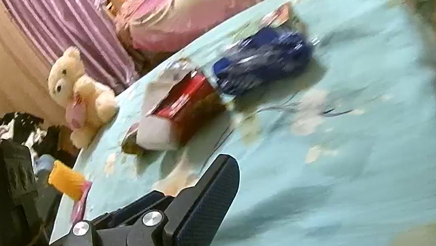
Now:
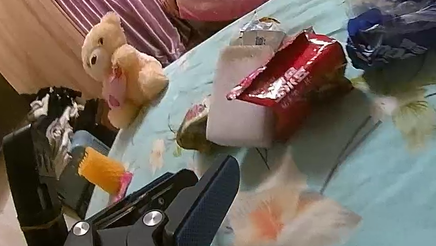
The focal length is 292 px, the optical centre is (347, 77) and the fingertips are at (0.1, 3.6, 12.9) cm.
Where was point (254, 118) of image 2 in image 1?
[164, 129]
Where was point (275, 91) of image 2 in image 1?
[171, 111]
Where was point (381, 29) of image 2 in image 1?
[229, 70]
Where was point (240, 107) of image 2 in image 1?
[156, 122]
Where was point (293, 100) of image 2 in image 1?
[182, 116]
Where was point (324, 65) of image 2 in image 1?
[200, 94]
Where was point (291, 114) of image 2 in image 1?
[184, 125]
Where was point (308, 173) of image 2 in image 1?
[193, 164]
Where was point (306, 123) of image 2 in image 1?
[198, 131]
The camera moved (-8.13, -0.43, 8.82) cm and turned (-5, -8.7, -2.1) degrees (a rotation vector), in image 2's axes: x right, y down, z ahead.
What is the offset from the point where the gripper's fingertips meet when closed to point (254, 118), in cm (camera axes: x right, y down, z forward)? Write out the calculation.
Same point in image 1: (164, 129)
Lens distortion: too large to triangulate
Estimated depth ~ 17.6 cm
Right of the camera ~ -5.9 cm
Down from the camera ~ 2.5 cm
Offset = (right, down, depth) - fingertips = (-5.9, 2.5, 17.6) - (0.1, 3.6, 12.9) = (-6.0, -1.1, 4.7) cm
Would the fingertips close on that exact spot? no
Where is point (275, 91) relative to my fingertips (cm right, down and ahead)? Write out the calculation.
Same point in image 1: (171, 111)
Lens distortion: too large to triangulate
Estimated depth ~ 16.2 cm
Right of the camera = (x - centre x) * depth / focal length = (275 - 347) * 16.2 / 292 = -4.0 cm
Down from the camera = (y - centre y) * depth / focal length = (91 - 77) * 16.2 / 292 = 0.8 cm
Offset = (right, down, depth) - fingertips = (-4.0, 0.8, 16.2) - (0.1, 3.6, 12.9) = (-4.1, -2.8, 3.3) cm
Would the fingertips close on that exact spot? no
